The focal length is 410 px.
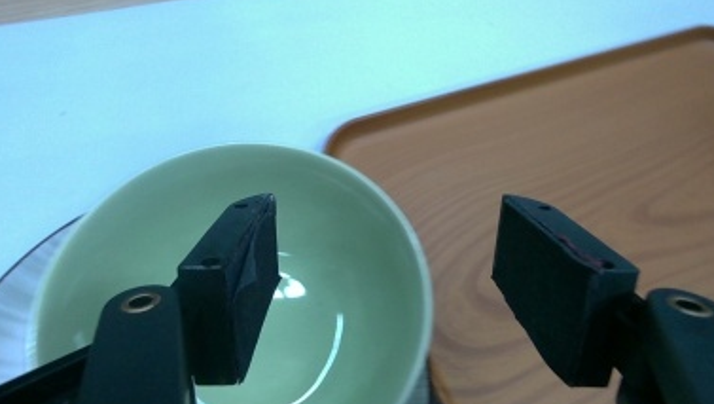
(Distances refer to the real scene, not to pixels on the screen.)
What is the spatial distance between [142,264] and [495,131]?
223 mm

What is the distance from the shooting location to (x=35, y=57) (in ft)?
0.866

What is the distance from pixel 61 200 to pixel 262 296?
0.188m

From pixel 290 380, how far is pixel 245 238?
4.67 inches

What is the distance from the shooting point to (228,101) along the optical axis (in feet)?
0.869

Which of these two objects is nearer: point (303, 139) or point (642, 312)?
point (642, 312)

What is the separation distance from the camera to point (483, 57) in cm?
31.9

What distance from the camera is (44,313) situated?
12.5cm

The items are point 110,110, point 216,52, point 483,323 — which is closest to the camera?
point 483,323

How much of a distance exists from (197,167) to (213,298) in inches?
4.04

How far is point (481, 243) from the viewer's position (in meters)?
0.229

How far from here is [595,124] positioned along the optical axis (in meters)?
0.291

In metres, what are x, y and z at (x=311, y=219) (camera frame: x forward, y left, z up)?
(0.184, 0.020, -0.008)

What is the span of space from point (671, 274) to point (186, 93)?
309mm

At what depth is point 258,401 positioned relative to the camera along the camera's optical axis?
17.1 cm

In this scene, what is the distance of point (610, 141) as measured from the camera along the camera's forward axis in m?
0.283

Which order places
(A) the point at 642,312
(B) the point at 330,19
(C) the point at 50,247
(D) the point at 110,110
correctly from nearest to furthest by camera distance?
(A) the point at 642,312
(C) the point at 50,247
(D) the point at 110,110
(B) the point at 330,19

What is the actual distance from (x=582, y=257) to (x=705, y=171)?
0.282 m

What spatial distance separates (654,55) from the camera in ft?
1.120

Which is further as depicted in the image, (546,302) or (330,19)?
(330,19)

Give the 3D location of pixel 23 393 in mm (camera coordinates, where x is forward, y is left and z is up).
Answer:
(59, 49, -28)

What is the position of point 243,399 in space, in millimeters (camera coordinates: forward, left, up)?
(170, 48, -83)

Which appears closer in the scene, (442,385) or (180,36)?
(442,385)
